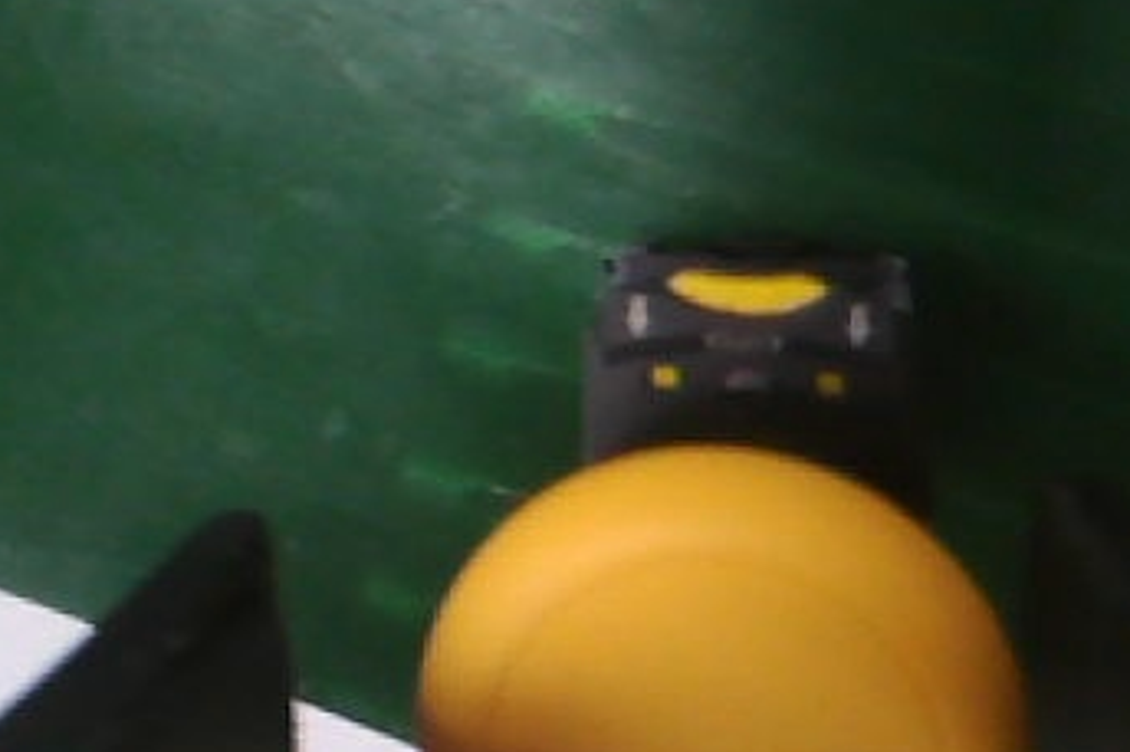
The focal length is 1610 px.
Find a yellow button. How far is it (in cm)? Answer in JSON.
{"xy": [724, 710], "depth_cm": 10.2}
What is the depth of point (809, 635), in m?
0.10
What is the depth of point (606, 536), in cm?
10.5
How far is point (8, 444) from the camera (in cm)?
18.1
